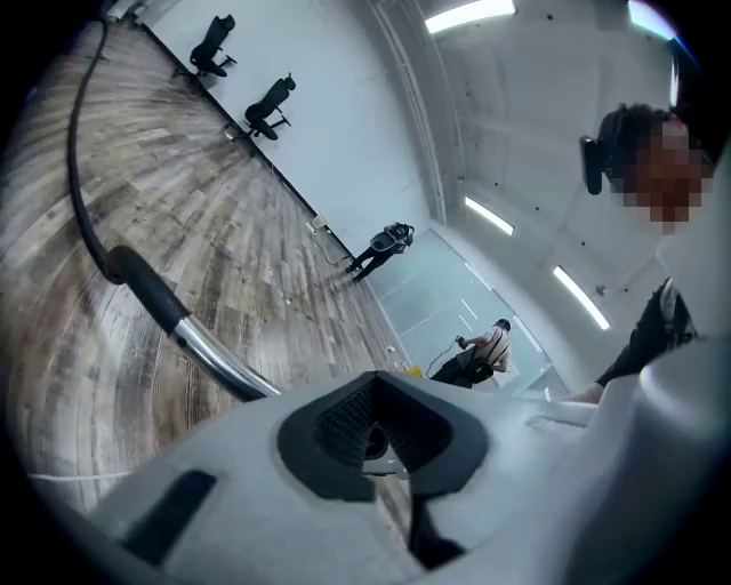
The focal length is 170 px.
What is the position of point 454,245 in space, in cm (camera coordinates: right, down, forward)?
(221.2, -123.6, 425.9)

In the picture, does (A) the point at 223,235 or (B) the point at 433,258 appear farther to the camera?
(B) the point at 433,258

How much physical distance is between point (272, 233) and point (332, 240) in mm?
2539

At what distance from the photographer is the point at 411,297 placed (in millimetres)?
4085

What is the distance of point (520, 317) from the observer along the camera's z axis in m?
2.986

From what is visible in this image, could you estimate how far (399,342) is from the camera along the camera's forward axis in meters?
3.722

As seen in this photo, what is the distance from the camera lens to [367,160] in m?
2.998

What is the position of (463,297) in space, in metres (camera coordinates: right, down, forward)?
(2.088, 0.135, 3.640)

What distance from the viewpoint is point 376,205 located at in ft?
12.664

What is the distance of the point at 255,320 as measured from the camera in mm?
744

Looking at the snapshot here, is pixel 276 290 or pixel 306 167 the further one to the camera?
pixel 306 167

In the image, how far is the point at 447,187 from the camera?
3853 mm

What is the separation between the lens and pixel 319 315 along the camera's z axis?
1354mm

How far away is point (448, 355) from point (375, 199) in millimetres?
3793

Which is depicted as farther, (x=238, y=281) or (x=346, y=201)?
(x=346, y=201)

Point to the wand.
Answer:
(217, 355)

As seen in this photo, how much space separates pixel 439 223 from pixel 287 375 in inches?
206.51

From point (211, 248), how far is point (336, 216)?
133.46 inches
